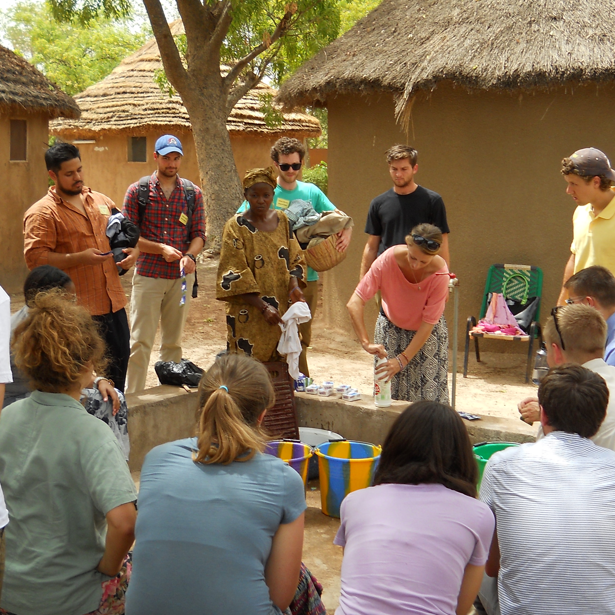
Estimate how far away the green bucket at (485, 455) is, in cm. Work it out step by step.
Edges: (477, 486), (519, 444)
Real span ≈ 26.4 cm
Span in pixels = sqrt((519 - 477)^2 + (486 - 444)^2) = 59 px
Focal length ≈ 890 px
Distance = focal length * real span / span in pixels = 890 * 26.4 / 59 = 398.2 cm
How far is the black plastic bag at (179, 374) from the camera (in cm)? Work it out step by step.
Edges: (154, 368), (204, 371)
Real span ≈ 28.6 cm
Span in pixels = sqrt((204 - 154)^2 + (371 - 368)^2) = 50 px
Distance = focal length * real span / span in pixels = 890 * 28.6 / 50 = 509.1 cm
